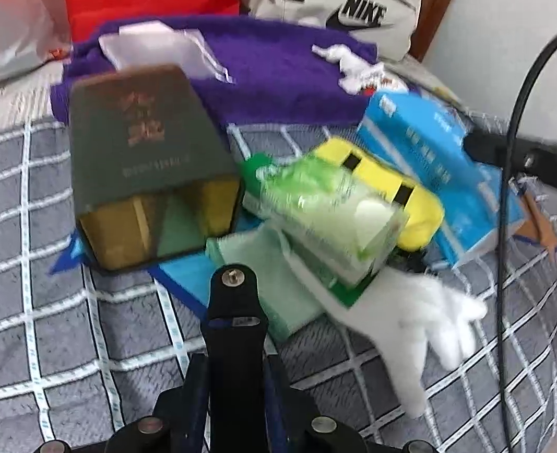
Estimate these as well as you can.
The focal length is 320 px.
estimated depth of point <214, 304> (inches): 5.0
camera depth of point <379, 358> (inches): 6.7
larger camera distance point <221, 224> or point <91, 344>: point <221, 224>
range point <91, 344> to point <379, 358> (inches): 6.2
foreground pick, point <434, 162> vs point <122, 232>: point <122, 232>
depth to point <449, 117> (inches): 10.6
